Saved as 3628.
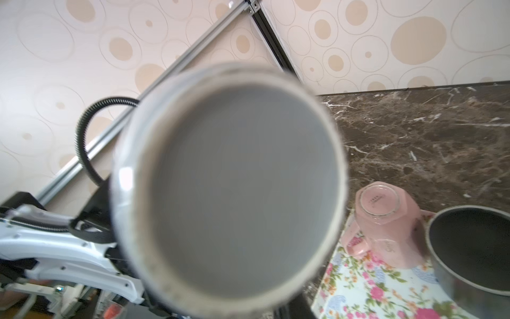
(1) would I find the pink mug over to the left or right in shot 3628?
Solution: Right
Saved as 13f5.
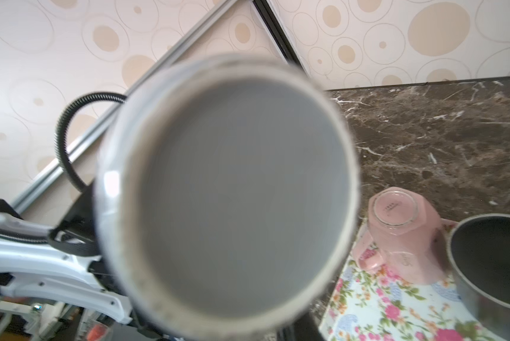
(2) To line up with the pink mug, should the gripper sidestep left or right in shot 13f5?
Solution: Right
